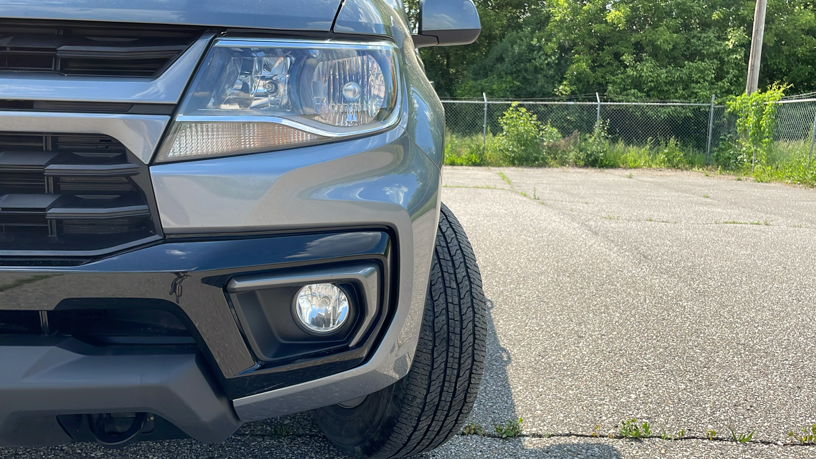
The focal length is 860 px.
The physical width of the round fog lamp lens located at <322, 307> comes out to 0.1 m.
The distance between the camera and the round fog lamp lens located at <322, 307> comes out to 1.5 m.
